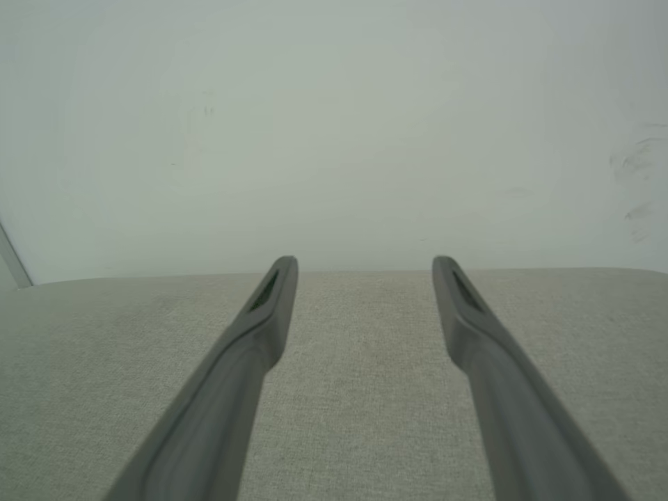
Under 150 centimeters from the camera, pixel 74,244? yes
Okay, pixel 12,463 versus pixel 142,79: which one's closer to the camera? Of the two, pixel 12,463 and pixel 142,79, the one nearest the camera is pixel 12,463.
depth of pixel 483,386 Pixel 483,386 lies at roughly 7.0 centimeters from the camera.
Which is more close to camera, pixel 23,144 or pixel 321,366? Comparing how far pixel 23,144 and pixel 321,366 are from the camera, the nearer is pixel 321,366.
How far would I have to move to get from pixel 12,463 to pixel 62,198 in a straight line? The 3D distance between pixel 12,463 and pixel 62,198 comes to 71.6 centimeters.
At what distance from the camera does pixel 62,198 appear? In camera coordinates, pixel 62,198 has a depth of 81.0 centimeters.
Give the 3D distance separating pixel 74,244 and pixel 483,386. Pixel 74,244 and pixel 483,386 are 103.6 centimeters apart.
